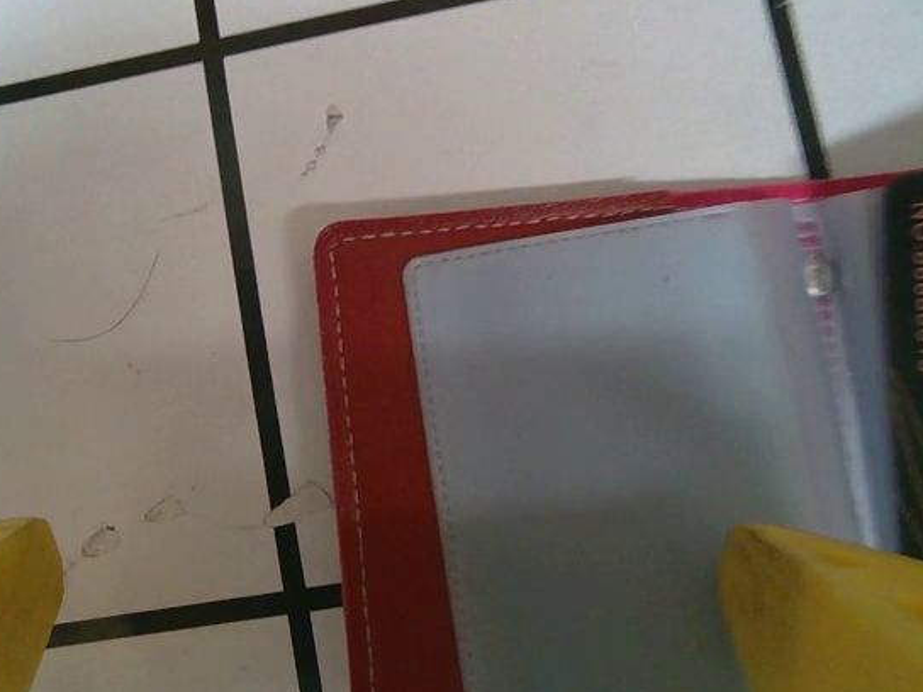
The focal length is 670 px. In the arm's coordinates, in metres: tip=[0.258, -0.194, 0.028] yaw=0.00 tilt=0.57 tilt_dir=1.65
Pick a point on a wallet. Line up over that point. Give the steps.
Wallet: pixel (579, 387)
Spot straight below the gripper: (391, 537)
Gap right in the picture ≈ 0.028 m
Gap up in the picture ≈ 0.023 m
Picture right, in the arm's axes = (cos(yaw), sin(yaw)) = (cos(0.00), sin(0.00)) = (1.000, 0.000)
Picture up, in the arm's axes = (-sin(yaw), cos(yaw)) = (0.000, 1.000)
Move = gap right · picture right + gap up · picture up = 0.028 · (1.000, 0.000) + 0.023 · (0.000, 1.000) = (0.028, 0.023) m
Target = tip + move = (0.258, -0.194) + (0.028, 0.023) = (0.286, -0.171) m
Distance to move = √(0.028² + 0.023²) = 0.036 m
Lined up before the move (within 0.02 m)? 0.036 ≥ 0.02, so no
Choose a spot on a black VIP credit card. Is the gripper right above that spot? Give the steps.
Black VIP credit card: pixel (903, 197)
Spot straight below the gripper: (391, 537)
Gap right in the picture ≈ 0.076 m
Gap up in the picture ≈ 0.051 m
Picture right, in the arm's axes = (cos(yaw), sin(yaw)) = (cos(0.00), sin(0.00)) = (1.000, 0.000)
Picture up, in the arm's axes = (-sin(yaw), cos(yaw)) = (0.000, 1.000)
Move = gap right · picture right + gap up · picture up = 0.076 · (1.000, 0.000) + 0.051 · (0.000, 1.000) = (0.076, 0.051) m
Target = tip + move = (0.258, -0.194) + (0.076, 0.051) = (0.334, -0.143) m
Distance to move = √(0.076² + 0.051²) = 0.092 m
Lined up (within 0.02 m)? 0.092 ≥ 0.02, so no
